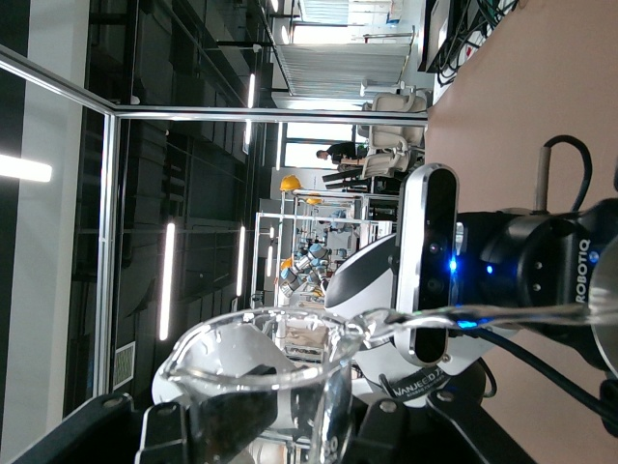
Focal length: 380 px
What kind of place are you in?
You are in a large indoor lab or workshop with a dark ceiling and long strip lights.
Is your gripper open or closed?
Partly open, with its fingers apart
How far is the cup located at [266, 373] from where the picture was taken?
119 millimeters
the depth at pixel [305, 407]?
105 millimeters
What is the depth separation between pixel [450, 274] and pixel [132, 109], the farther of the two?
1155 millimeters
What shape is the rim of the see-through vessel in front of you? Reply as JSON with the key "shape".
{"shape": "round"}
